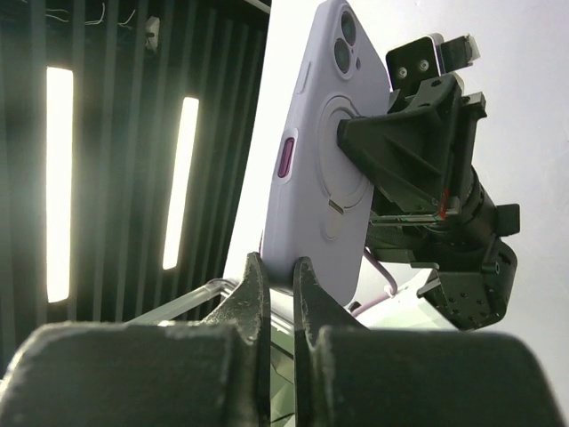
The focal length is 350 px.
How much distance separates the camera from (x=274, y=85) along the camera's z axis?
85.9 cm

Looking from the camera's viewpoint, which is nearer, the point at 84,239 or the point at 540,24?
the point at 540,24

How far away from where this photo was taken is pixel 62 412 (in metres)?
0.03

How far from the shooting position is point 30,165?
143.0 centimetres

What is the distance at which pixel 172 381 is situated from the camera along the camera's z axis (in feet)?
0.11

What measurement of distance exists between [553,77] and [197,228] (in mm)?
2205

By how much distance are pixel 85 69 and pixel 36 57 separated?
19.3cm

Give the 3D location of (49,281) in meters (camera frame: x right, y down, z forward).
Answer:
(-1.158, 0.311, 1.671)

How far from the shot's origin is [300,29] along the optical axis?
2.584ft

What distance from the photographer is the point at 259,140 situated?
918 millimetres

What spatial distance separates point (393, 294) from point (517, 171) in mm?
405

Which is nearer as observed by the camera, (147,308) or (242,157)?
(147,308)

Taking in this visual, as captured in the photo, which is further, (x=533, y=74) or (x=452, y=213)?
(x=533, y=74)

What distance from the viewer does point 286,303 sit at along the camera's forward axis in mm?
967

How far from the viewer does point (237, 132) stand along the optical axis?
7.874 feet

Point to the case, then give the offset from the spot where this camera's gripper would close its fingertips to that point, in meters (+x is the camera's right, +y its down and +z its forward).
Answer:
(324, 170), offset (0.019, -0.041, 0.011)

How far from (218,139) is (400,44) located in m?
1.74

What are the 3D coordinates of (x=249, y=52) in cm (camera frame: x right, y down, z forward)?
(-25.0, -106.3, 224.2)
